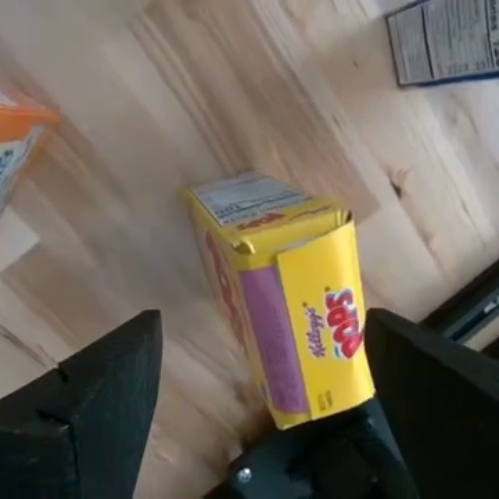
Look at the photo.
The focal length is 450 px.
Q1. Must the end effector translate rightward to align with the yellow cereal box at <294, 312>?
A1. yes

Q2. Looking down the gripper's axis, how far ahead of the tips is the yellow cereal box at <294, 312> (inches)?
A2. 1.2 inches

